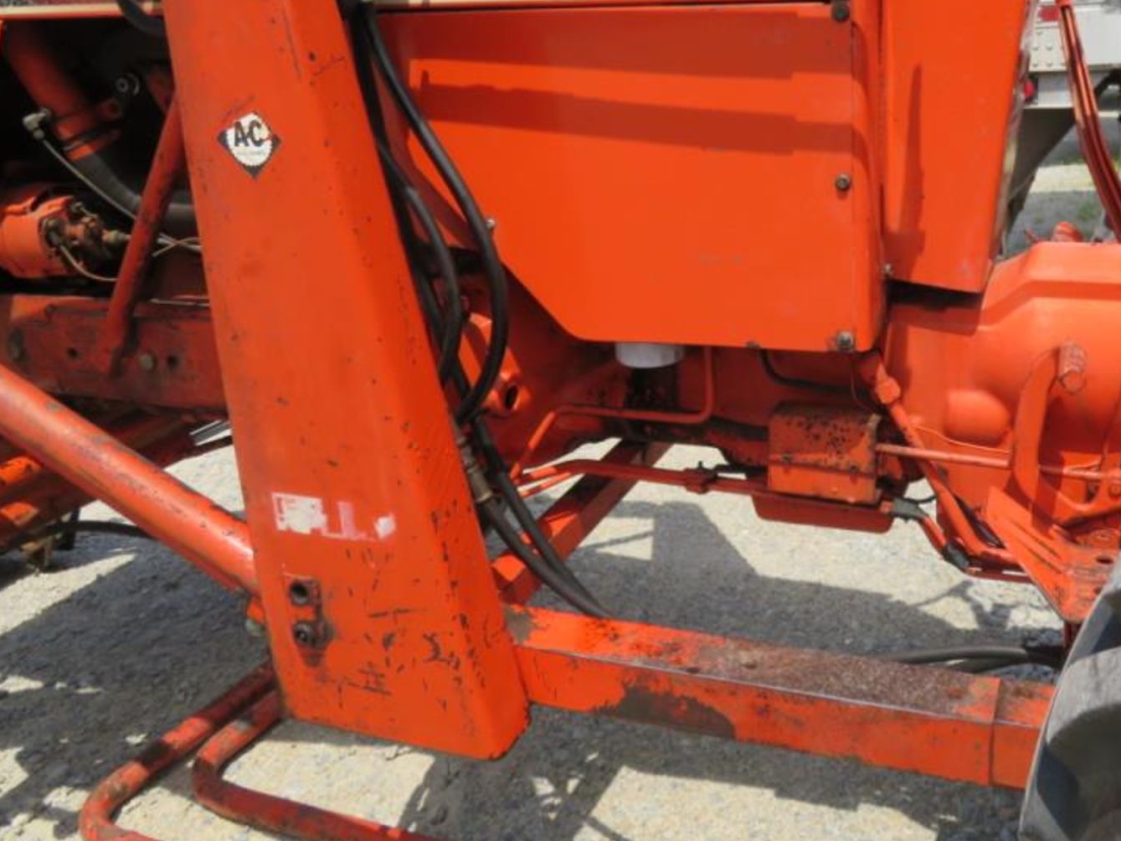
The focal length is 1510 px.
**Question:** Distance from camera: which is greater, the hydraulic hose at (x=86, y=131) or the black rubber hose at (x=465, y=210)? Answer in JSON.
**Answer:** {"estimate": "hydraulic hose"}

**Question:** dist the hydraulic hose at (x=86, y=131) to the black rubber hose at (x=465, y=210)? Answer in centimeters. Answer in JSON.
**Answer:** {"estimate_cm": 62}

